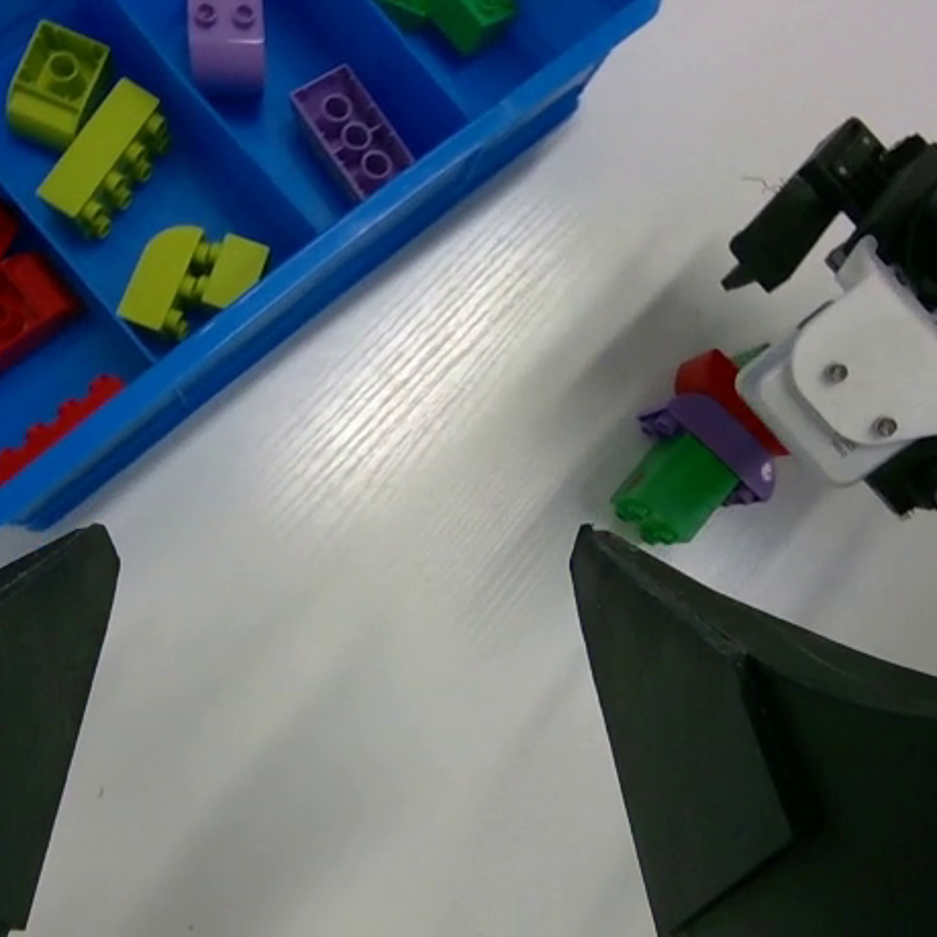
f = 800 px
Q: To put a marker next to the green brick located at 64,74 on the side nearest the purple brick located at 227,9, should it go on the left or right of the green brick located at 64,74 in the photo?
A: right
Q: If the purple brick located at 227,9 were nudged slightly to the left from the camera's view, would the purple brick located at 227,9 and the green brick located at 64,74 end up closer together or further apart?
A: closer together
